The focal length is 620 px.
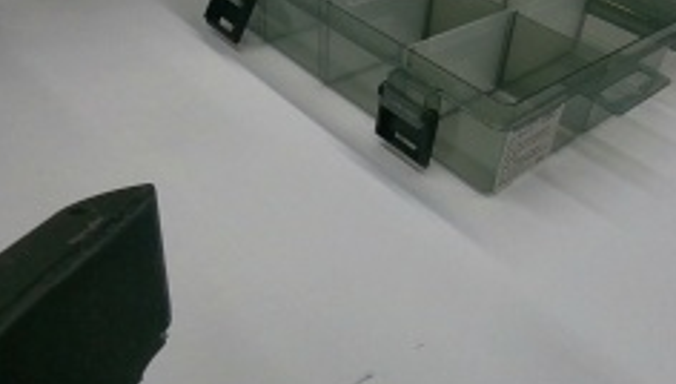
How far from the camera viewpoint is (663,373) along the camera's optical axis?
17.0 cm

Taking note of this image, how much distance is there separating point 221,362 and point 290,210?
0.062m

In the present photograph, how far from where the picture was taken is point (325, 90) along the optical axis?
276mm

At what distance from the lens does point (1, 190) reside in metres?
0.222

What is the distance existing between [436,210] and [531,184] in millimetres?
42

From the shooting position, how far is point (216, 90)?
27.3cm

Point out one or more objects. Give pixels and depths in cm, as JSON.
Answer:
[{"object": "box", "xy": [451, 10], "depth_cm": 28.3}]

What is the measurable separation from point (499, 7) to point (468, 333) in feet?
0.482

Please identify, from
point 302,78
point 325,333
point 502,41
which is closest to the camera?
point 325,333

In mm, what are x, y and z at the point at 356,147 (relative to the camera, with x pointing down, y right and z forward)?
(-18, 8, 246)

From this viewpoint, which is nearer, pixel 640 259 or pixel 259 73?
pixel 640 259

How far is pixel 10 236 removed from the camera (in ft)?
0.675

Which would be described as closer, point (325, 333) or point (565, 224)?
point (325, 333)

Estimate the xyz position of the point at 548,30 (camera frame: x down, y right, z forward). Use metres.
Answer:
(-0.069, 0.090, 0.254)

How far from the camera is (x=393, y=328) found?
18.1cm

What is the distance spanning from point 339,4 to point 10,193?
0.139 metres

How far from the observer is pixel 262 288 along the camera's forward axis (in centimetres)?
19.2

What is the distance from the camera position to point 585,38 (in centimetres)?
30.1
